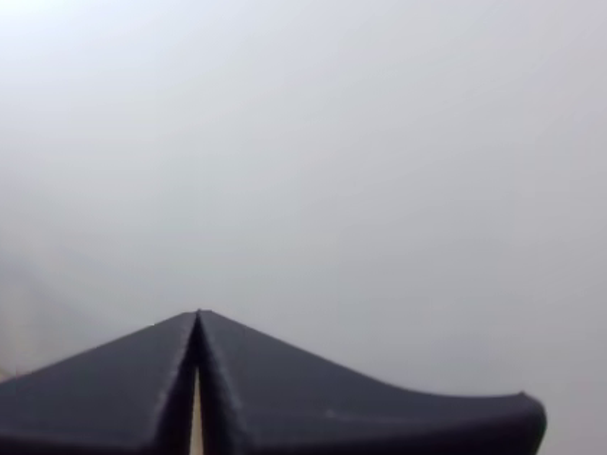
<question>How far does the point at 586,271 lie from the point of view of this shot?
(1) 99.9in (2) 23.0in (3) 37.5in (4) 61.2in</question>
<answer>(2)</answer>
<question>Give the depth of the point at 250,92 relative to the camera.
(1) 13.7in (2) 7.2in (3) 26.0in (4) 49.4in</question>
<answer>(3)</answer>
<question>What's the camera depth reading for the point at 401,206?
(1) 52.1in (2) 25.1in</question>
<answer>(2)</answer>
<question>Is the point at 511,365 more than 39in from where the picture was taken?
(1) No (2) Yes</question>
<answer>(1)</answer>
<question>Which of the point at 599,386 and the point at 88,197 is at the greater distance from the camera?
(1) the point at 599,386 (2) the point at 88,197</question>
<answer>(2)</answer>
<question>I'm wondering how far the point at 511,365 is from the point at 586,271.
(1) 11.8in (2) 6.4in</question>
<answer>(2)</answer>
